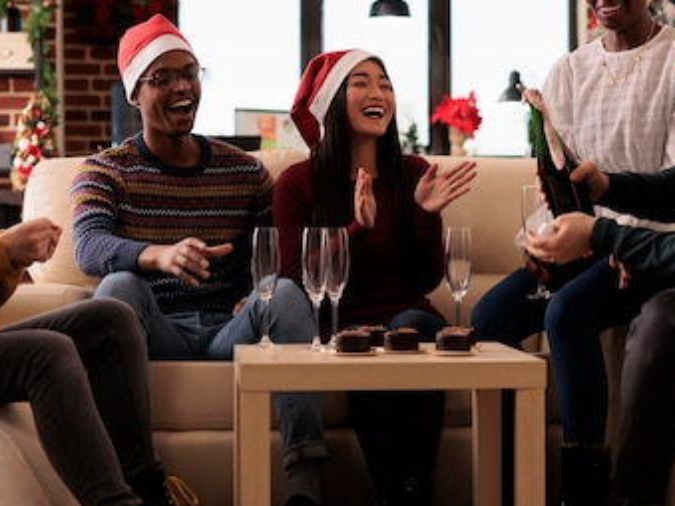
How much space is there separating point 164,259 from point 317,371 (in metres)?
0.69

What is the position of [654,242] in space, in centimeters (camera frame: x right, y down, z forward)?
(58, -2, 288)

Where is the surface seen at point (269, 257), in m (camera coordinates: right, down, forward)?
(-0.12, 0.01, 2.88)

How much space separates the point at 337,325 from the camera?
10.4 ft

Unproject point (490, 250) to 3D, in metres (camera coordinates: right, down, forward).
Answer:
(0.38, -0.01, 3.92)

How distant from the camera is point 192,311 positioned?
351 cm

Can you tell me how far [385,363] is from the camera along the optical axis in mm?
2637

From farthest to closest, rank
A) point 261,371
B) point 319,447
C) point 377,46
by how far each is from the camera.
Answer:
point 377,46
point 319,447
point 261,371

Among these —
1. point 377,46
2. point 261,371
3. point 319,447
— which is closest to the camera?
point 261,371

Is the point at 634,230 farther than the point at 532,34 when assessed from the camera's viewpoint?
No

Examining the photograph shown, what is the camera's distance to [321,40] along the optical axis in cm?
890

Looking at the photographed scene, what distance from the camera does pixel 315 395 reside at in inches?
127

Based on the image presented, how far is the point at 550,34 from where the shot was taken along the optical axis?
900 cm

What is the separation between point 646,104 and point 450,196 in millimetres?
488

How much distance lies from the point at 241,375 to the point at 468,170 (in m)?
0.93

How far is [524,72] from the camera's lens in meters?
8.95

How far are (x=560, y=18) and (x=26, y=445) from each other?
21.8 ft

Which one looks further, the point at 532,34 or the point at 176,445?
the point at 532,34

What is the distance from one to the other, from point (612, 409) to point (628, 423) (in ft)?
1.43

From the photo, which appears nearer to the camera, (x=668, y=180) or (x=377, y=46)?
(x=668, y=180)

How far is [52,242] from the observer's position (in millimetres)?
2870

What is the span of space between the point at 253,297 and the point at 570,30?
6.18m

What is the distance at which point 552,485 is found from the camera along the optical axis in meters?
3.44
